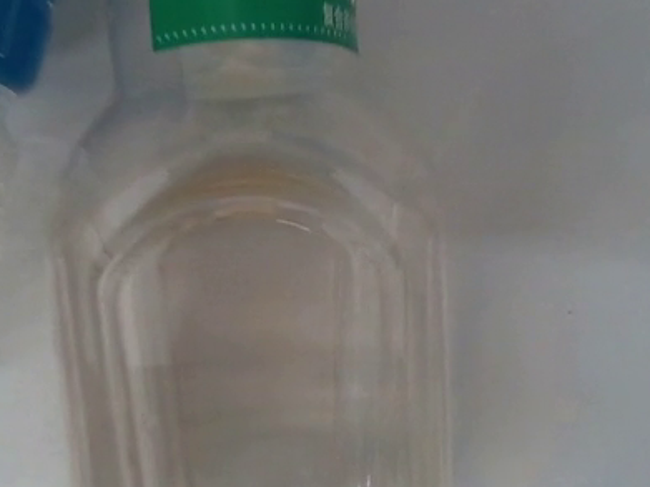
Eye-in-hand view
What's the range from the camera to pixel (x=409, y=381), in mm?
146 mm.
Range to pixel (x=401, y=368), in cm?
14.5 cm.
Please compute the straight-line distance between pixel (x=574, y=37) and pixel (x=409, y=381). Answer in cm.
8.1 cm.
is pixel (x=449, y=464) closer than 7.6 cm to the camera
No.
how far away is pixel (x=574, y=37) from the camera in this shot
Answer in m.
0.147 m.
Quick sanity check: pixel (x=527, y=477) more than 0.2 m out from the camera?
No.
